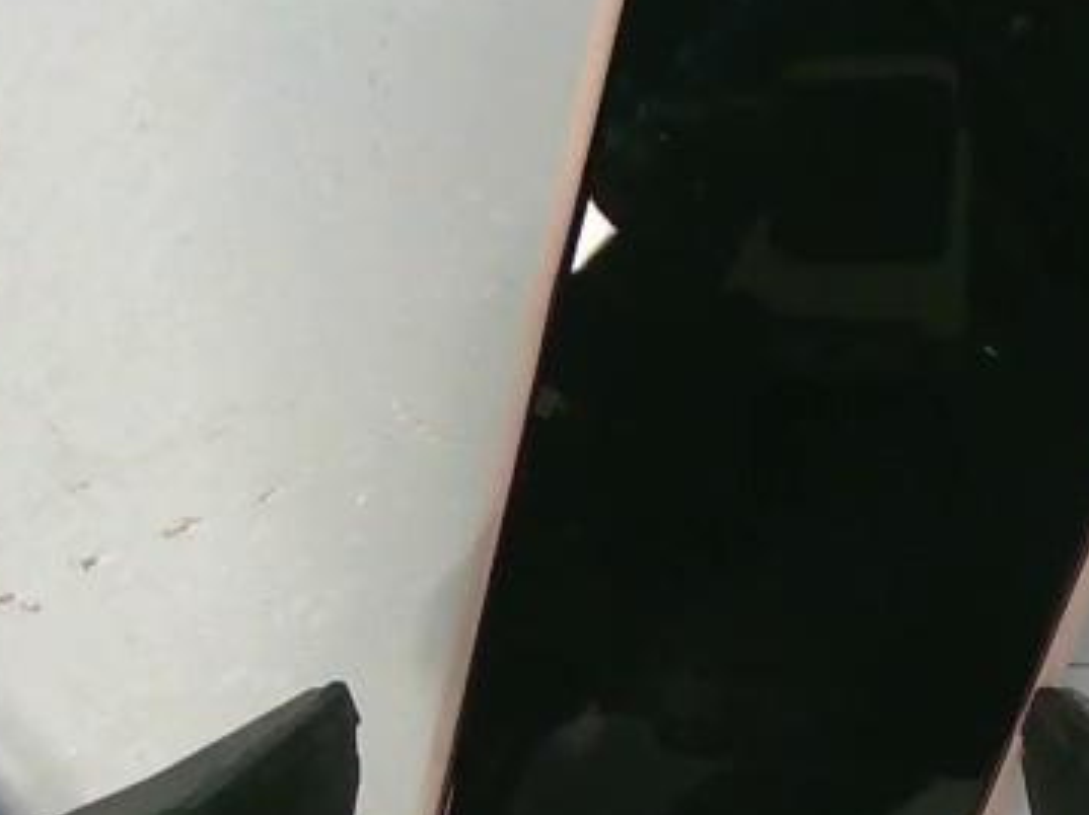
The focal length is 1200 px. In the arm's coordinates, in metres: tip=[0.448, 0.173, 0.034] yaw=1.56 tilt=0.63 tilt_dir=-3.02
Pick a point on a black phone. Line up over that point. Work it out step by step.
Black phone: at (917, 147)
Going straight down, the gripper lands at: (698, 673)
Error right in the image ≈ 0.026 m
Error up in the image ≈ 0.066 m
Image right, in the arm's axes = (cos(yaw), sin(yaw)) = (cos(1.56), sin(1.56)) = (0.011, 1.000)
Image up, in the arm's axes = (-sin(yaw), cos(yaw)) = (-1.000, 0.011)
Move = error right · image right + error up · image up = 0.026 · (0.011, 1.000) + 0.066 · (-1.000, 0.011) = (-0.066, 0.027) m
Target = tip + move = (0.448, 0.173) + (-0.066, 0.027) = (0.382, 0.200) m
Distance to move = √((-0.066)² + 0.027²) = 0.071 m
Lined up before moving (within 0.02 m)? 0.071 ≥ 0.02, so no
